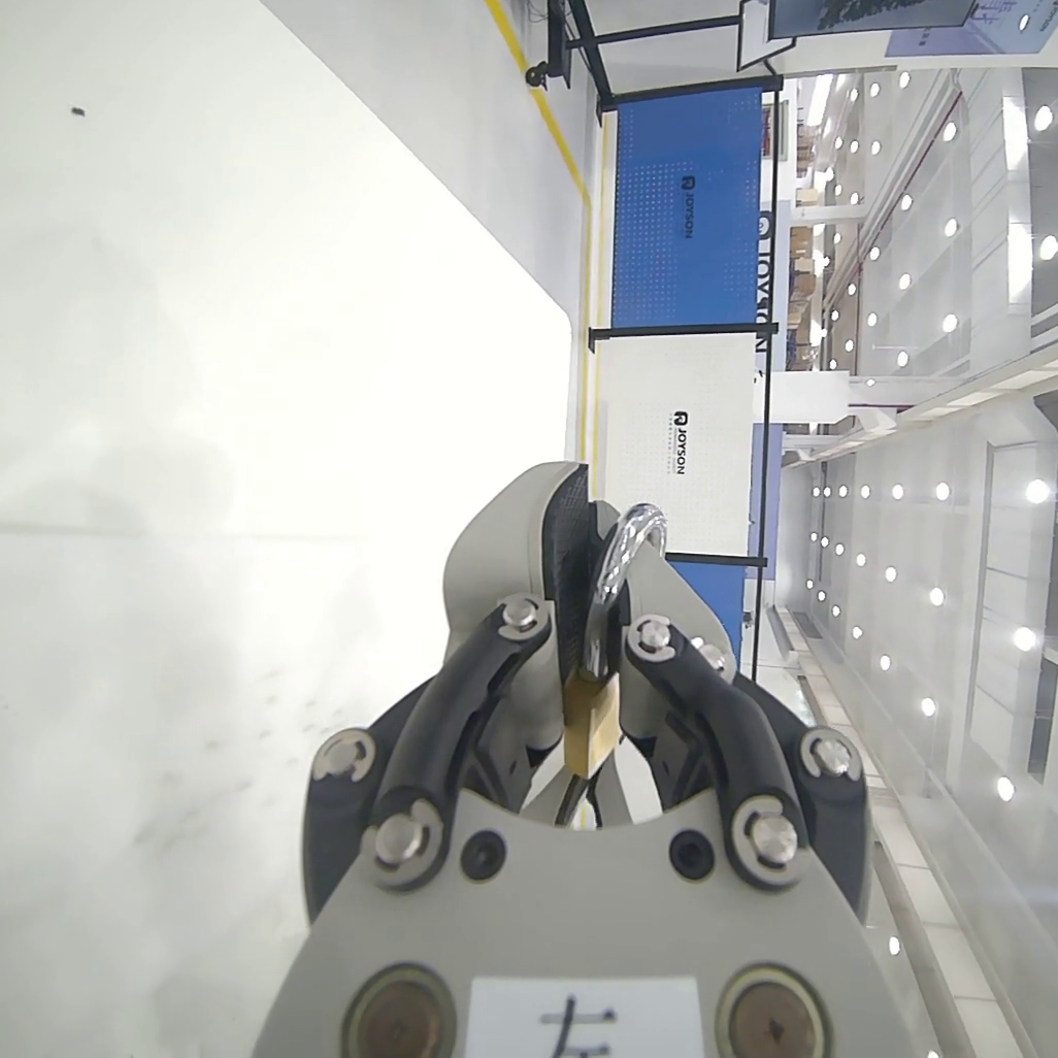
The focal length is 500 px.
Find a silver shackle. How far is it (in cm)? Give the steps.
Pixel: (643, 523)
Opposite edges: (586, 673), (653, 505)
Span in pixels = √((653 − 586)² + (673 − 505)²) = 181 px
Actual span ≈ 4.3 cm
Depth = focal length × actual span ÷ span in pixels = 500 × 4.3 ÷ 181 = 11.9 cm
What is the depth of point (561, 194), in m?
2.482
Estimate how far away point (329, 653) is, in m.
0.288
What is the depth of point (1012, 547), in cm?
400.6
